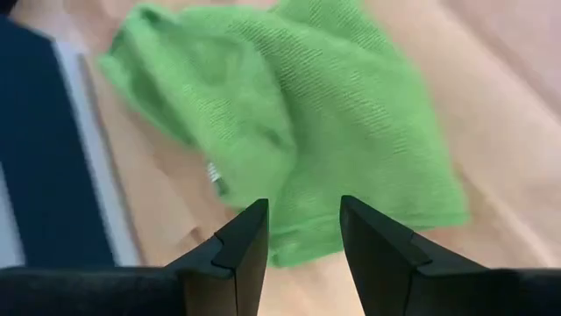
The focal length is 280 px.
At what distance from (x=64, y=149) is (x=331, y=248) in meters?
0.21

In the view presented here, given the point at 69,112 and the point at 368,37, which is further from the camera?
the point at 69,112

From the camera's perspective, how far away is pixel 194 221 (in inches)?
8.81

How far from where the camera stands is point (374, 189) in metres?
0.16

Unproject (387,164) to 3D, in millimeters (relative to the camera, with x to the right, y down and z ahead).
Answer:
(55, 2, 148)

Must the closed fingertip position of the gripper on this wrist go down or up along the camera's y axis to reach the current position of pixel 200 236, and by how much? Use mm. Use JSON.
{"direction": "down", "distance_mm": 40}

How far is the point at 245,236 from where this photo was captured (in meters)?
0.07

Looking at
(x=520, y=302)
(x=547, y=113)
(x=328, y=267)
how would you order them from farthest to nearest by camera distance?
(x=328, y=267) → (x=547, y=113) → (x=520, y=302)

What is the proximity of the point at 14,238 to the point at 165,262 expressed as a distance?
0.10m

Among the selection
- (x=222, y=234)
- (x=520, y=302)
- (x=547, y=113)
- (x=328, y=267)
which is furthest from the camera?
(x=328, y=267)

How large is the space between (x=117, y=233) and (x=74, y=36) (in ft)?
0.63

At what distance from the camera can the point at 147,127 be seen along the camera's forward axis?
0.24m

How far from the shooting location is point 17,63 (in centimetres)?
20.5

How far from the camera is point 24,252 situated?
16.4 centimetres

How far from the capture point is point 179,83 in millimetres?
170

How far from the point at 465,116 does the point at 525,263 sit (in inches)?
3.28

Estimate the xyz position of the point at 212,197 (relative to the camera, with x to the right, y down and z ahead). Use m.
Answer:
(-0.054, 0.028, 0.216)

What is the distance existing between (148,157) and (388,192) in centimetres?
19.2

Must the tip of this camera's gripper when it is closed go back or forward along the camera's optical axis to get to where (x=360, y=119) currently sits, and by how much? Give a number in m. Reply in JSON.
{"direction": "forward", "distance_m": 0.036}

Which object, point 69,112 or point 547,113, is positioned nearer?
point 547,113

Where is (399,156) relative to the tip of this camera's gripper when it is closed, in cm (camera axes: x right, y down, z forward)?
(4.9, -2.1, 3.4)

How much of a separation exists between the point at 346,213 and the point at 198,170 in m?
0.15

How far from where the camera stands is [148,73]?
0.607 ft

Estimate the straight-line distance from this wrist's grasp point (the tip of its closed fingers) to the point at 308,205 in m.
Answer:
0.07

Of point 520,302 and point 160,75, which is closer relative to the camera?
point 520,302

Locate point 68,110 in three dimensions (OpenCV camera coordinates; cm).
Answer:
(-17.5, -4.1, 23.0)

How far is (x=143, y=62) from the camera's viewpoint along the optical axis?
185 mm
